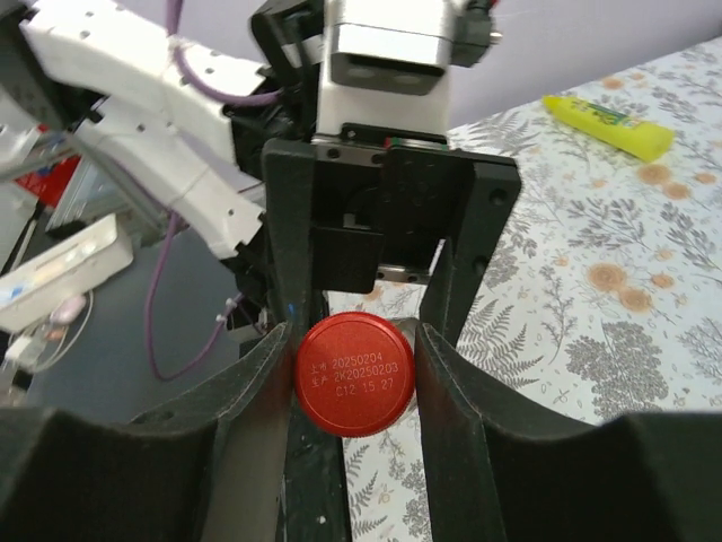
Find the depth of the spot at column 666, row 259.

approximately 49.7 centimeters

Straight-line distance, the spot at column 666, row 259 to the spot at column 610, row 273?

approximately 6.1 centimeters

What's the distance to the spot at column 40, row 376 from the camera position?

approximately 70.2 centimeters

please estimate depth for the spot at column 625, row 326

approximately 46.5 centimeters

In the actual world, the spot at column 625, row 326 is how far from the spot at column 526, row 213?

approximately 20.1 centimeters

In this photo, does the spot at column 463, row 446 lie less than 3 centimeters from the point the shot was taken from? (Y/N)

N

What's the camera's distance to the spot at column 654, row 404?

approximately 41.2 centimeters

Would you say the spot at column 610, row 273 or the spot at column 526, row 213 is farther from the camera?

the spot at column 526, row 213

